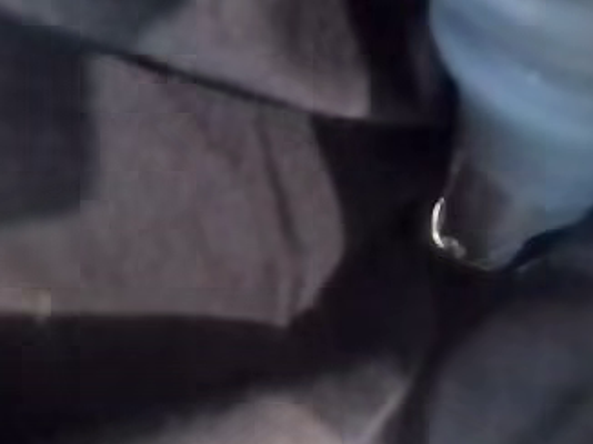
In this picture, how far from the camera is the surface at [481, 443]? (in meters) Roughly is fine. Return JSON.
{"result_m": 0.09}
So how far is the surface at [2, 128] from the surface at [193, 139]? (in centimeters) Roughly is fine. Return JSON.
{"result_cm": 2}
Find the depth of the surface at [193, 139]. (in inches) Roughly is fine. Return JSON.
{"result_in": 3}
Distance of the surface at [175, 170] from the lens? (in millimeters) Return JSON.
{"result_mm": 74}
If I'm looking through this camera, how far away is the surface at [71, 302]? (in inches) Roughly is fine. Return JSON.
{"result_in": 3}
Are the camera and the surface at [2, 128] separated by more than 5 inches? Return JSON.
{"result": false}
